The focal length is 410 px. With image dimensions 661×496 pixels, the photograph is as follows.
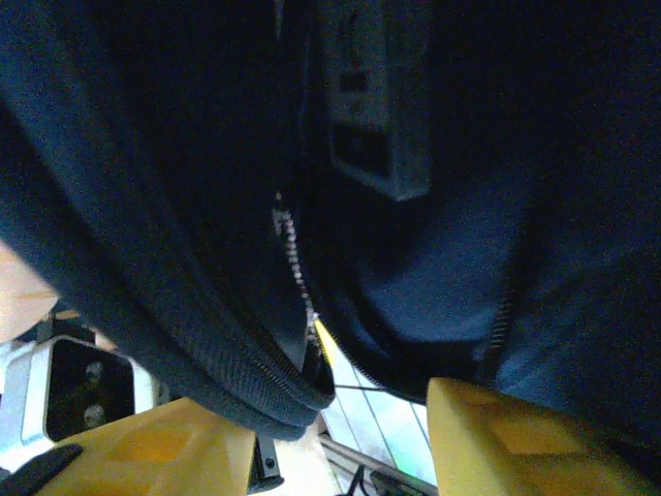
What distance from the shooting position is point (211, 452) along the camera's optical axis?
2.59 inches

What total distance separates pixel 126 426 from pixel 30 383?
0.115 m

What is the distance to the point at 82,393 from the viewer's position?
0.165m

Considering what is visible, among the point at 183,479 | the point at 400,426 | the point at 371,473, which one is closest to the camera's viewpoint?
the point at 183,479

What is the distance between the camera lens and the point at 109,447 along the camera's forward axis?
64 millimetres

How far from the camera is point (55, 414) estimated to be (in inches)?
5.92

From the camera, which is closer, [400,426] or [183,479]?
[183,479]

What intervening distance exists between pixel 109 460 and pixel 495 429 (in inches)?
2.44

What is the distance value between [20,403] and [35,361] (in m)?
0.015

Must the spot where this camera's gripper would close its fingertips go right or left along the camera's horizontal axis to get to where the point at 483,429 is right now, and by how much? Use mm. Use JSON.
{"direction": "right", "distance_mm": 24}

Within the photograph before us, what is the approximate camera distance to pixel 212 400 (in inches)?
2.73

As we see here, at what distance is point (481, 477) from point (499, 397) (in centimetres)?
2.6

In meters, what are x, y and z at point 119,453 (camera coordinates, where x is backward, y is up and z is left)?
(-0.063, -0.031, 0.033)

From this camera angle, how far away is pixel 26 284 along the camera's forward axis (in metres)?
0.637

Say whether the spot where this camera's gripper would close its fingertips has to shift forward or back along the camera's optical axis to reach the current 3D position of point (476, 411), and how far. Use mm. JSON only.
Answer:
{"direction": "back", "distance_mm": 20}

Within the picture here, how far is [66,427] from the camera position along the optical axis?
15.3cm

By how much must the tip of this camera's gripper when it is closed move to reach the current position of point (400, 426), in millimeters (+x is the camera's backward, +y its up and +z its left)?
(-326, -145, -70)

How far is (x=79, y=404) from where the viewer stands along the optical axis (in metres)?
0.162

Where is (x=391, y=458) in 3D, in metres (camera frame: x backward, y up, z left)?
(-0.465, -0.236, -0.071)

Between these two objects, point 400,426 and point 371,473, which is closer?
point 400,426

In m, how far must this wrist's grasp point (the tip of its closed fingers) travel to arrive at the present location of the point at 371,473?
0.491

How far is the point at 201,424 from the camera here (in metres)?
0.072

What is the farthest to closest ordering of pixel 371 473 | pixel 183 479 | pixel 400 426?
1. pixel 371 473
2. pixel 400 426
3. pixel 183 479

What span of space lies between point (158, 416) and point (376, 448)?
48.5 centimetres

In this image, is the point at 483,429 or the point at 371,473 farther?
the point at 371,473

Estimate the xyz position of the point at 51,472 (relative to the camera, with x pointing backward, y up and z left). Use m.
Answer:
(-0.058, -0.032, 0.040)
